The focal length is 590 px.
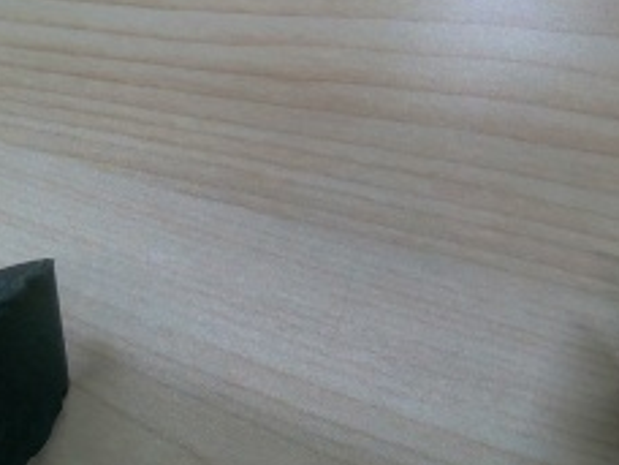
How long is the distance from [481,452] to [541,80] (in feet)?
0.26

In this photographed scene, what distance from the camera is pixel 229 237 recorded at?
11.0 cm

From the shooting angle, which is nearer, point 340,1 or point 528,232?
point 528,232

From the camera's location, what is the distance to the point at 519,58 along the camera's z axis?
0.13 m

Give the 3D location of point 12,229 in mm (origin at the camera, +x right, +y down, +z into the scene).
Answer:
(-56, 0, 110)

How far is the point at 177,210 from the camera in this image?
11.3 centimetres

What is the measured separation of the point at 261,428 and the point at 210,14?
0.09 metres

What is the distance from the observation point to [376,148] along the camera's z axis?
0.394 ft

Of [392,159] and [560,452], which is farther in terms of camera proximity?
[392,159]

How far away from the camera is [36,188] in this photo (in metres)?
0.11

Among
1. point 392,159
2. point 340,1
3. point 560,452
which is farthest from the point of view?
point 340,1

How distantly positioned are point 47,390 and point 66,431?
16 millimetres

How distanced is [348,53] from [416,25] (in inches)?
0.70

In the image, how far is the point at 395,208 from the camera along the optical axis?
114mm

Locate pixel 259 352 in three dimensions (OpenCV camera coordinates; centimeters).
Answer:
(-0.9, 2.0, 10.0)

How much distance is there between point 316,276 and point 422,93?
48mm

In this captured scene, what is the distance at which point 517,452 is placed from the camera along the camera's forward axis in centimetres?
9.3

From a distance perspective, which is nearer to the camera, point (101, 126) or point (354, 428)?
point (354, 428)

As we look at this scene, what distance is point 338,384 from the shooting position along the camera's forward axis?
0.10 meters

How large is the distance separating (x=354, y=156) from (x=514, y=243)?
35mm

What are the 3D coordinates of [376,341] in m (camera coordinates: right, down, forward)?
(0.011, 0.019, 0.101)

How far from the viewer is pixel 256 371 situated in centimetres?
9.8

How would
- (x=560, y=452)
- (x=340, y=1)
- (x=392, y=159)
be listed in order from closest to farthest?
(x=560, y=452) → (x=392, y=159) → (x=340, y=1)
